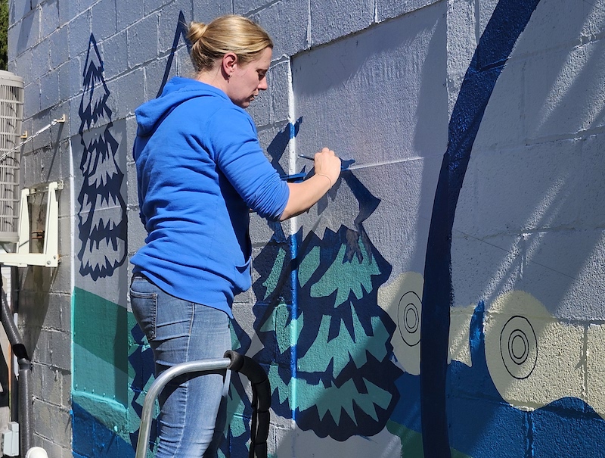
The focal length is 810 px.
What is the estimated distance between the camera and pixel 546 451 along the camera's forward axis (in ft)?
7.50

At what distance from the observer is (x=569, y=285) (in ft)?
7.33

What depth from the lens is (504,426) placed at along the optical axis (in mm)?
2412

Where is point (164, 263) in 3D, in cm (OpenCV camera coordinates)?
(-39, 10, 229)

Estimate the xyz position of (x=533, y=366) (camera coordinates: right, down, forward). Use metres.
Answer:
(0.66, 0.39, 2.33)

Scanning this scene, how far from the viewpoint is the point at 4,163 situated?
19.1 ft

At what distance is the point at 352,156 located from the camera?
310cm

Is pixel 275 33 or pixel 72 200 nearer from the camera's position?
pixel 275 33

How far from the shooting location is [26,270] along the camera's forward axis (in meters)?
6.05

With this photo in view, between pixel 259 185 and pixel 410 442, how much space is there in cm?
109

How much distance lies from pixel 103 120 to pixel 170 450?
313cm

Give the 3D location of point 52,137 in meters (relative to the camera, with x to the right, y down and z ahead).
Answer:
(-1.74, -0.64, 5.66)

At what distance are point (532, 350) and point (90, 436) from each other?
3.49 metres

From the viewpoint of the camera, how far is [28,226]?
19.1 feet

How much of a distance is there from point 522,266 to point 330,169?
2.21ft

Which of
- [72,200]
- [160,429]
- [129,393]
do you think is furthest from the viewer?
[72,200]

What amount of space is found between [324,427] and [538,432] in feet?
3.51

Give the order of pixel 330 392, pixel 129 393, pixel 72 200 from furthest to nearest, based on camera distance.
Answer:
1. pixel 72 200
2. pixel 129 393
3. pixel 330 392

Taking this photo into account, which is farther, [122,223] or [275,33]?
[122,223]

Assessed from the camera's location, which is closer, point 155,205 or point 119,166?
point 155,205

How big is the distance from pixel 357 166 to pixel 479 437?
1100 mm

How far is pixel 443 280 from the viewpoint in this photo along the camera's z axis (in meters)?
2.65

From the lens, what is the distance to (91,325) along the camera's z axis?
507cm
